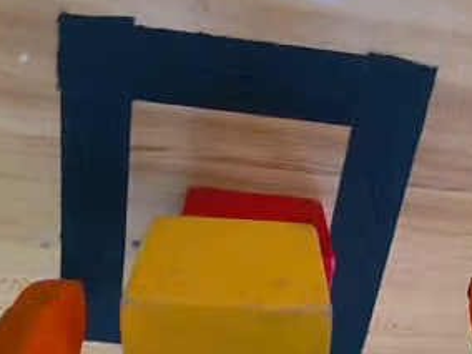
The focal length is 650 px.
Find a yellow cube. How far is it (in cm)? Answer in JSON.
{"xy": [225, 318], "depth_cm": 12.1}
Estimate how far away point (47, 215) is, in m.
0.20
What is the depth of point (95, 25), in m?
0.17
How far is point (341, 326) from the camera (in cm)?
21.7
